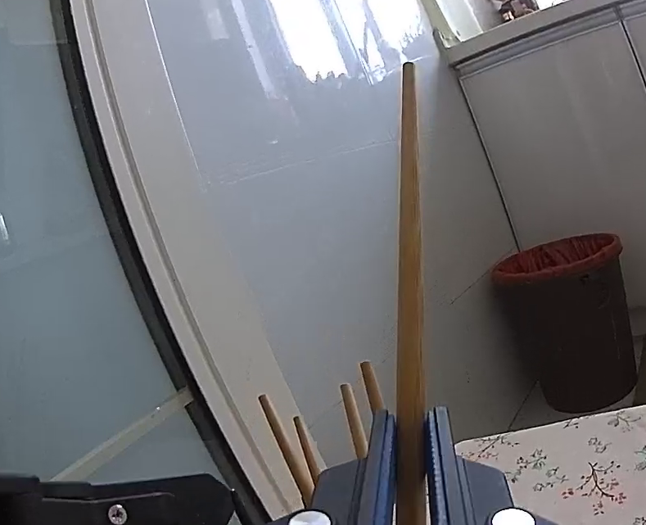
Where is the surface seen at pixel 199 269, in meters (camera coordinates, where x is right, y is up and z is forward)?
(-0.095, -0.005, 0.381)

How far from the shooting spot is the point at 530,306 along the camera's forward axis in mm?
853

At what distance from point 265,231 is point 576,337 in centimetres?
58.8

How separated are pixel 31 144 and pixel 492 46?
974 mm

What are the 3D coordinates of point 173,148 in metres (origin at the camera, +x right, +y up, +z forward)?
(-0.122, 0.091, 0.388)

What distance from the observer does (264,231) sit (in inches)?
23.54

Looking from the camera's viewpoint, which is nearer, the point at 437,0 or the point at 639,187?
the point at 639,187

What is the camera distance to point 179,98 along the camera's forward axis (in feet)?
1.773

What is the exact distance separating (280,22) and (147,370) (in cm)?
55.4

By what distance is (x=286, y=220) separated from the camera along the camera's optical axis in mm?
628

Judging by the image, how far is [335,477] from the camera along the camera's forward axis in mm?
94

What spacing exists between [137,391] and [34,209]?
147mm

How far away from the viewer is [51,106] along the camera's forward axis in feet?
1.071

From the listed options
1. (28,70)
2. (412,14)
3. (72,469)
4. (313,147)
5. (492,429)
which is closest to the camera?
(72,469)

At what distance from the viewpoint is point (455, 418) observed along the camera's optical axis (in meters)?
0.801

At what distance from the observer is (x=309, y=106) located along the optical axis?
70.4 centimetres

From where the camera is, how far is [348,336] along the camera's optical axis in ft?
2.172

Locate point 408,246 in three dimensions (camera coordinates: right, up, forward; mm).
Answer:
(24, 5, 144)

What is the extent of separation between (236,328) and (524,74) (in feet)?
2.955

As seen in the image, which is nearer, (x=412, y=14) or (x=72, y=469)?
(x=72, y=469)

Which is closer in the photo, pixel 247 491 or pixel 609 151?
pixel 247 491

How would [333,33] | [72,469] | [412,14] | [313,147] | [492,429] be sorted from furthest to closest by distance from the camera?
[412,14] > [492,429] > [333,33] > [313,147] > [72,469]

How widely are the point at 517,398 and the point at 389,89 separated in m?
0.673
